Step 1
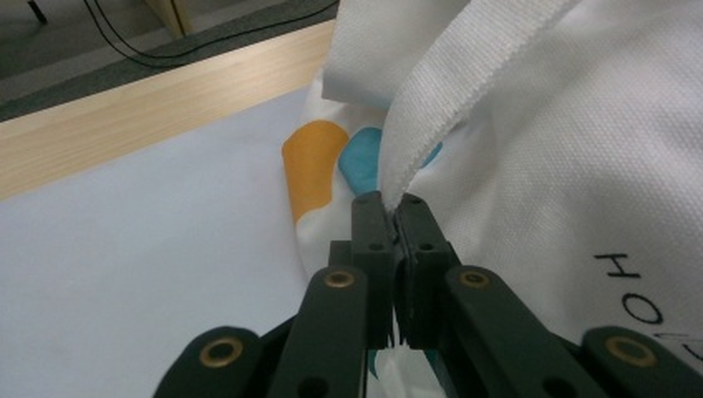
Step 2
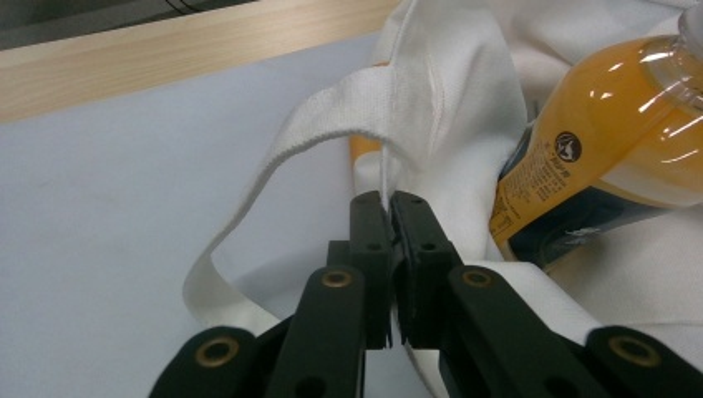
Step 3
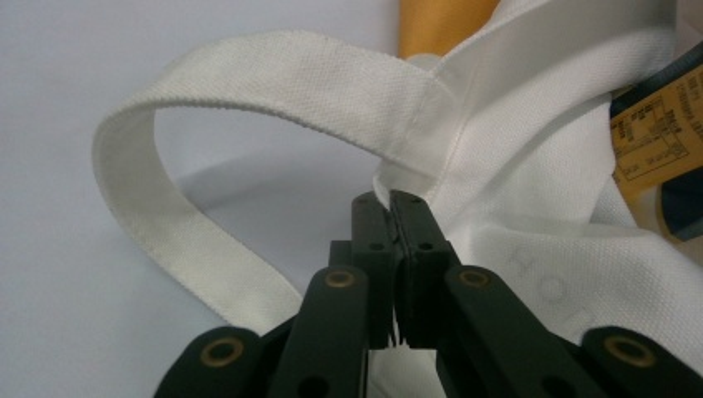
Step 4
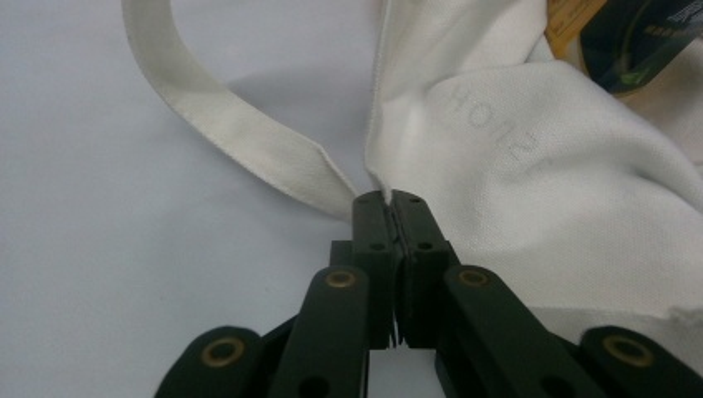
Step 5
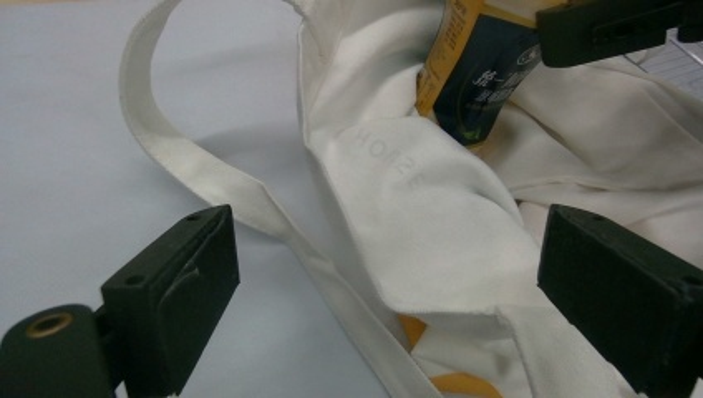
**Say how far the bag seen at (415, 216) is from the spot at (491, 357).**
6.9 cm

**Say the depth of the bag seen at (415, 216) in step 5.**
16.9 cm

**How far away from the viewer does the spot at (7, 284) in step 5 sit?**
17.0 cm

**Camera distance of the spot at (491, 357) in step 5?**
15.5 cm

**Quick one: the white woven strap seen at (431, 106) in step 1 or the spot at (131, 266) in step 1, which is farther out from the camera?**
the spot at (131, 266) in step 1

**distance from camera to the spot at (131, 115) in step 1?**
30.9 cm

